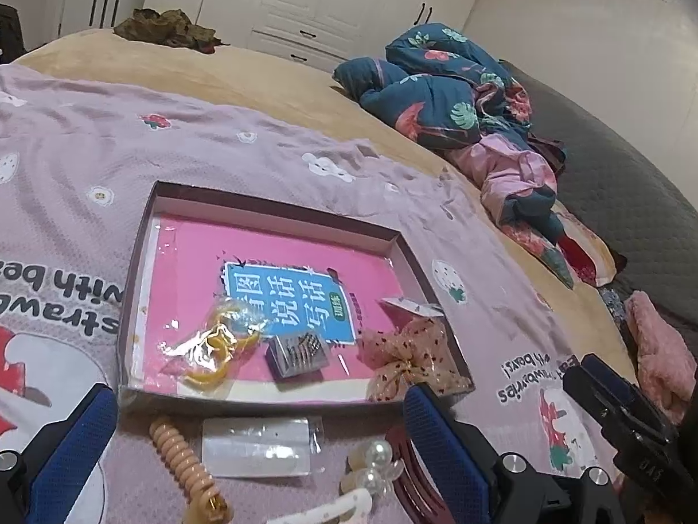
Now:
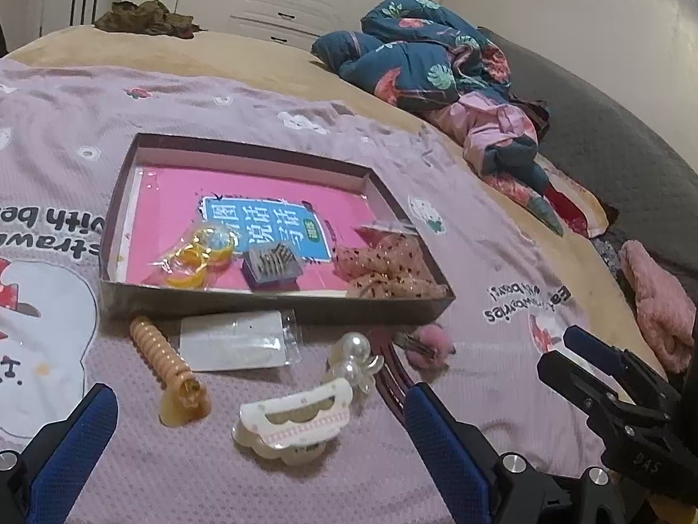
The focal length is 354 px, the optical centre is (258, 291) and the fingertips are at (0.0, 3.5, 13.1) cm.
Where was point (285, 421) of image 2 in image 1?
out of view
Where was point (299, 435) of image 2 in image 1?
out of view
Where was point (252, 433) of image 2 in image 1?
out of view
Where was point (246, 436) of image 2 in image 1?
out of view
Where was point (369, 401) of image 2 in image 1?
[384, 499]
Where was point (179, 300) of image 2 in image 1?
[203, 404]
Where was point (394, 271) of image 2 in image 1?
[419, 359]
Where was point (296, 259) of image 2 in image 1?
[322, 346]
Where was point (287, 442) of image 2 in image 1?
out of view
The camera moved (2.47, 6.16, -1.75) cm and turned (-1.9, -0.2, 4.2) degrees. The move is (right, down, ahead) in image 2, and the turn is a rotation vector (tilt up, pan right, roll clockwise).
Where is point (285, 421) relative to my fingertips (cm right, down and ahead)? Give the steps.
In image 1: out of view, so can't triangulate
Depth ≈ 19.5 cm
Right of the camera ≈ 1.6 cm
Down from the camera ≈ 7.5 cm
Offset = (right, down, depth) − fingertips = (1.6, 7.5, 19.5) − (0.0, 3.5, 13.1) = (1.6, 4.0, 6.4) cm
If I closed now, would that point be between the fingertips? no
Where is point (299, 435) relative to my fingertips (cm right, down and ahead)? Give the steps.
In image 1: out of view, so can't triangulate
Depth ≈ 19.0 cm
Right of the camera ≈ 2.3 cm
Down from the camera ≈ 8.2 cm
Offset = (right, down, depth) − fingertips = (2.3, 8.2, 19.0) − (0.0, 3.5, 13.1) = (2.3, 4.7, 5.9) cm
If I closed now, would that point be between the fingertips? no
